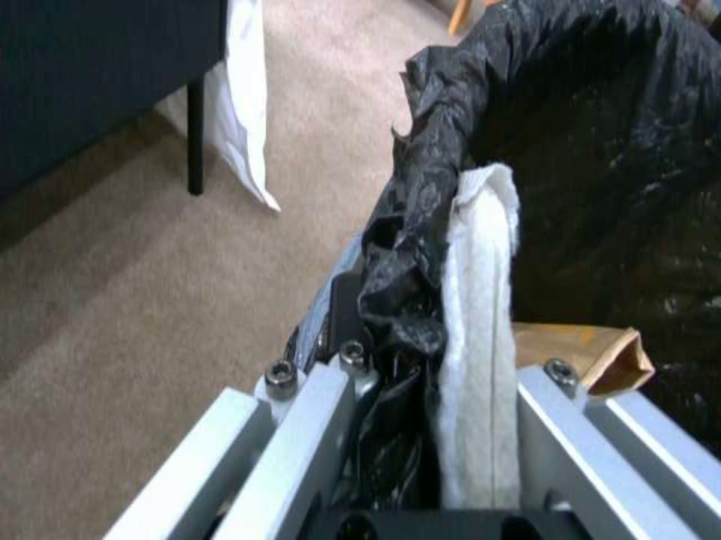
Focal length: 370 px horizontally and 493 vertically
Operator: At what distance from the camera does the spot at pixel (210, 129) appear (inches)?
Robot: 26.2
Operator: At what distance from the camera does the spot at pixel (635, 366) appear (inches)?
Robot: 7.6
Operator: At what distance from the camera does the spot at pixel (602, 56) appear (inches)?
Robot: 5.5
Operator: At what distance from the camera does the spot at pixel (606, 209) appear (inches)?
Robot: 7.4
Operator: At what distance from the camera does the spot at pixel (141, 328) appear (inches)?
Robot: 19.8
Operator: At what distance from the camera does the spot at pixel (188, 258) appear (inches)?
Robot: 23.0
